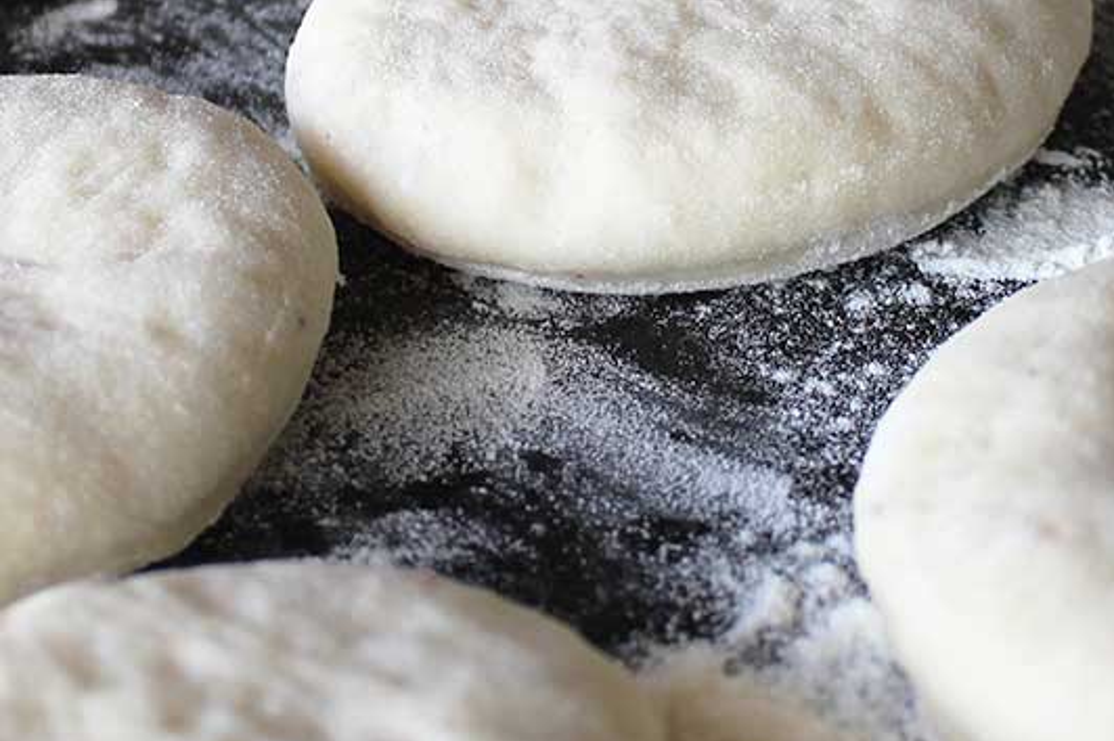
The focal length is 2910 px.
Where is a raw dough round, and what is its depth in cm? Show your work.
Location: (689, 59)
Edges: (294, 109), (1085, 3)
Span in pixels = √((1085 − 294)² + (109 − 3)²) = 798 px
True span ≈ 9.8 cm
Distance from the camera = focal length × true span / span in pixels = 2910 × 9.8 / 798 = 35.7 cm
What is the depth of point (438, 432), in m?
0.336
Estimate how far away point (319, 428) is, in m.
0.337
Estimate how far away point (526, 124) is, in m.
0.346
